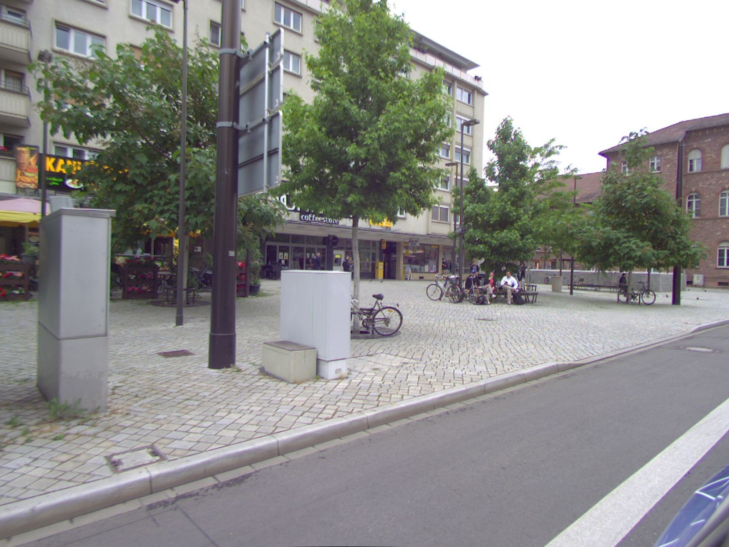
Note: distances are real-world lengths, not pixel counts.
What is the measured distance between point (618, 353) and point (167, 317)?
9876 millimetres

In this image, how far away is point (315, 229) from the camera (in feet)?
100.0

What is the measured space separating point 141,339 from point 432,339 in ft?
18.2

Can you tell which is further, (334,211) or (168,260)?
(168,260)

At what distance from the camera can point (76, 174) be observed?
11.7 m

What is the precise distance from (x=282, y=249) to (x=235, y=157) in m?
30.9

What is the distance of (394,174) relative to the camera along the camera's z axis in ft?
28.1

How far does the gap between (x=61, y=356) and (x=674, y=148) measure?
58.0 m

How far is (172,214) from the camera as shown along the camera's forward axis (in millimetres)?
11408

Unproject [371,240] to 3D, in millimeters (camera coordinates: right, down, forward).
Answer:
(526, -2504, 35784)

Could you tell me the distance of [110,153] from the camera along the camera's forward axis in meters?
10.9

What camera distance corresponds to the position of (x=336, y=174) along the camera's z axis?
31.5 feet

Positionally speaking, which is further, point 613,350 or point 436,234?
point 436,234

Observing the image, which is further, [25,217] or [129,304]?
[25,217]

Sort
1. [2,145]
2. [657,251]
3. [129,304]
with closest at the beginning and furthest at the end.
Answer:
[129,304] < [657,251] < [2,145]

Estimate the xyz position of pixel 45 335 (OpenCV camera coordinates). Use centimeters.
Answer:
(-587, 110, 811)

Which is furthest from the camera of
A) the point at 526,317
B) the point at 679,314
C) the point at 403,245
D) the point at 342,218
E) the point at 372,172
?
the point at 403,245

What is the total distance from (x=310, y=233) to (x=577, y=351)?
79.8 feet

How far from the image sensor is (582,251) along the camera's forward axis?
940 inches

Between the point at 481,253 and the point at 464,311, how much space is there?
6.92m

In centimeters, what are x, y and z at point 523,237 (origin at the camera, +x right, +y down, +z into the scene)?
(703, -155, 2029)

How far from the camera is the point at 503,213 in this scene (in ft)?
64.5

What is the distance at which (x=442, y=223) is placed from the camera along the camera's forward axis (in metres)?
40.6
